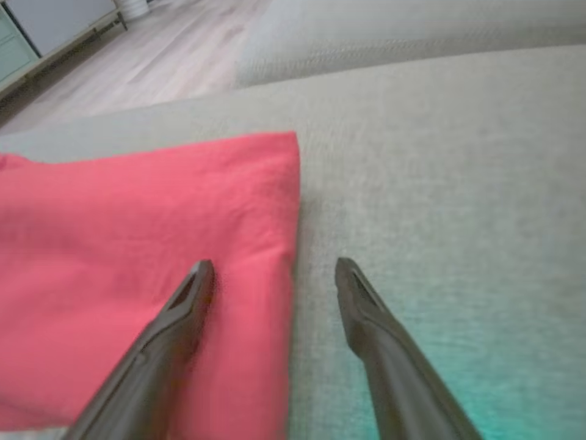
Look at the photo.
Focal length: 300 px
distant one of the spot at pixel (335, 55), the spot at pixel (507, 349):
the spot at pixel (335, 55)
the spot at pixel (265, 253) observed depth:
10.2 cm
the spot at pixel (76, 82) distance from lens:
179.8 cm
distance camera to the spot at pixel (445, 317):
9.8 cm
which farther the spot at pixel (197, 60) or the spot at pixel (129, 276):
the spot at pixel (197, 60)
